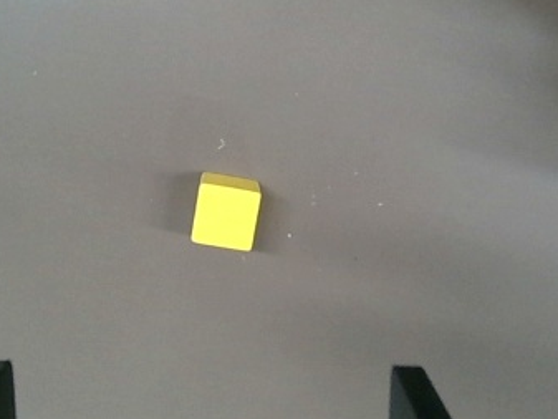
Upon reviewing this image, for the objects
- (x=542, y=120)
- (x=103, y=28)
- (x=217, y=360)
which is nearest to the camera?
(x=103, y=28)

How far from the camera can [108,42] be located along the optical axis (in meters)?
0.524

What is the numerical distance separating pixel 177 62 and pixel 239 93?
58 mm

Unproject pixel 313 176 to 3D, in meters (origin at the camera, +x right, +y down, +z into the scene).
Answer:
(0.030, -0.030, 0.559)

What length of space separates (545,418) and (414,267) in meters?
0.194

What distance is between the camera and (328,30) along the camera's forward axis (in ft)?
1.739

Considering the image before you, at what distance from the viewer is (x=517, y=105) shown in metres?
0.552

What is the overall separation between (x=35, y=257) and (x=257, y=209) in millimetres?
212

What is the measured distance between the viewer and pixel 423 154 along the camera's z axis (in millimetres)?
559

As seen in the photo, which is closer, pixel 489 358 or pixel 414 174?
pixel 414 174

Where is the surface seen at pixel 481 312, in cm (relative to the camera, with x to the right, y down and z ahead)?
(18.1, 9.1, 59.5)

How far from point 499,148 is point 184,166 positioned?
0.273 m

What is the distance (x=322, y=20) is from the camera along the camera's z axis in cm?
52.8

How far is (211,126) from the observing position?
1.788 feet

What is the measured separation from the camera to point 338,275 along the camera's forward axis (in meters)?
0.581

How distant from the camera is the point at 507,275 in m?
0.588

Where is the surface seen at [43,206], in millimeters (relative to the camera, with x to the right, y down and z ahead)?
(-206, -3, 556)

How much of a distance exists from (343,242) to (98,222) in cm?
21.6

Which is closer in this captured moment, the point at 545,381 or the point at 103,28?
the point at 103,28

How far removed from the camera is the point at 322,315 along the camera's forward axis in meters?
0.589

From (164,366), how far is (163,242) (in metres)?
0.117

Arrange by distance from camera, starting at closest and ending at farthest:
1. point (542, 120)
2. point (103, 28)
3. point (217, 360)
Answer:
point (103, 28)
point (542, 120)
point (217, 360)
